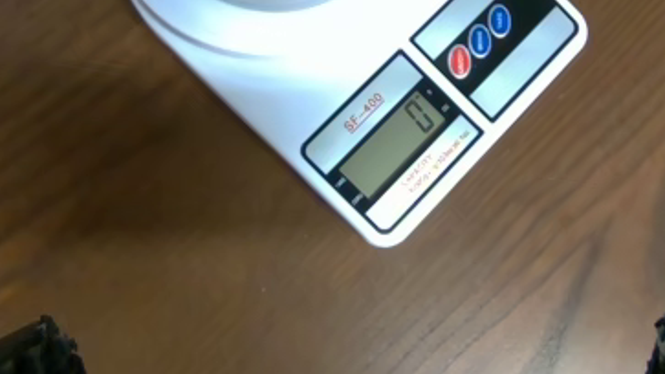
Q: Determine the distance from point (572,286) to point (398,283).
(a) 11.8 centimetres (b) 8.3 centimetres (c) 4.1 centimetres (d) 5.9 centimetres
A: b
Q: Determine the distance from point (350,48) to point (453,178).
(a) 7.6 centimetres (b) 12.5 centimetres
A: a
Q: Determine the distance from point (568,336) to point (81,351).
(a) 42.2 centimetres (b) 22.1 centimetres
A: b
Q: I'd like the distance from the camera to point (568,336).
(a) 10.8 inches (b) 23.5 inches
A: a
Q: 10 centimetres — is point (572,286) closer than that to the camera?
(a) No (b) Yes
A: a
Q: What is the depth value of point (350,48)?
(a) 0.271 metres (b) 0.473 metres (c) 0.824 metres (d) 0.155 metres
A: a
